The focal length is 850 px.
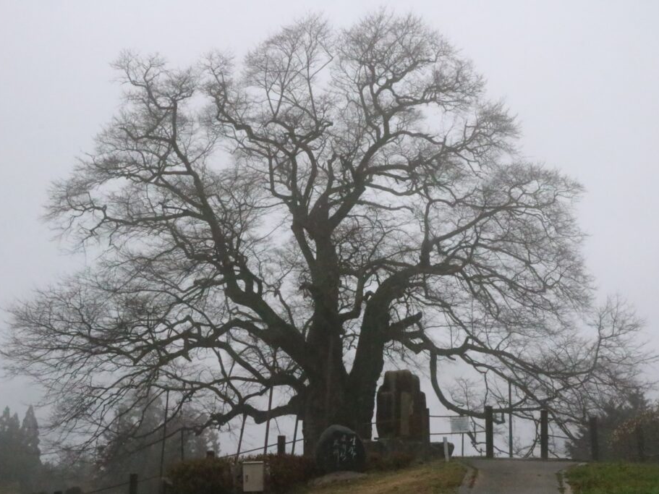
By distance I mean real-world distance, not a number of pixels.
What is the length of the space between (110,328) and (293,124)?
812 cm

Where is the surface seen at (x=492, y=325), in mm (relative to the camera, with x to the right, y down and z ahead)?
(4658, 2246, 24261)

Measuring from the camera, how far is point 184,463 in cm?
1943

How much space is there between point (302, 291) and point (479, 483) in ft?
33.8

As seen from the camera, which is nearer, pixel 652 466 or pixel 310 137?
pixel 652 466

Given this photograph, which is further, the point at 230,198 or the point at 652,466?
the point at 230,198

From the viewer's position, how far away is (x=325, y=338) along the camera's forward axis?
83.8 feet

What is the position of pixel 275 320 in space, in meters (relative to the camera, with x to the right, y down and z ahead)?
(-1.59, 2.17, 25.41)

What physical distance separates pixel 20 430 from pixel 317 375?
11.0 meters

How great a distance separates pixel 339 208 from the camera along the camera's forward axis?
1021 inches

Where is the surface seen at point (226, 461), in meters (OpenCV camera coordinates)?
(-2.36, 4.90, 19.48)

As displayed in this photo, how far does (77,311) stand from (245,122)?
7.75 meters

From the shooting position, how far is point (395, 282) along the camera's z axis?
2421 cm

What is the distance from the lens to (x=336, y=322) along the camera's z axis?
24968mm

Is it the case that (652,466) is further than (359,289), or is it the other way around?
(359,289)

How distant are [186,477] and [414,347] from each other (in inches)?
344

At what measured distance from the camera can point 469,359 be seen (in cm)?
2553

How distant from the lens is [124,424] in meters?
24.4

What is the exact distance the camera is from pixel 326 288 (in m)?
23.7

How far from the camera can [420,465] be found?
19540 millimetres

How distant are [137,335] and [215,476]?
547 cm
